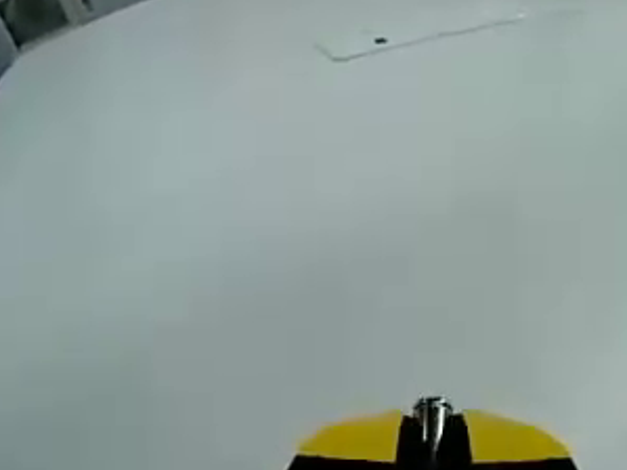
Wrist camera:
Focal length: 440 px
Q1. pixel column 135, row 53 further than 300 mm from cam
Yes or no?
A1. Yes.

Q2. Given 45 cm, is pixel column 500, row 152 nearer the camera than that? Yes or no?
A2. Yes.

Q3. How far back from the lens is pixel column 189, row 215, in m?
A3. I'd estimate 0.222 m.

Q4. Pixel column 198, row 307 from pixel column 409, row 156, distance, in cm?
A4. I get 12.8 cm.

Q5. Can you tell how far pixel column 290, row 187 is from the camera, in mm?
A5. Around 221 mm.

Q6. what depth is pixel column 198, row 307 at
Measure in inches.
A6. Depth: 7.0 in.

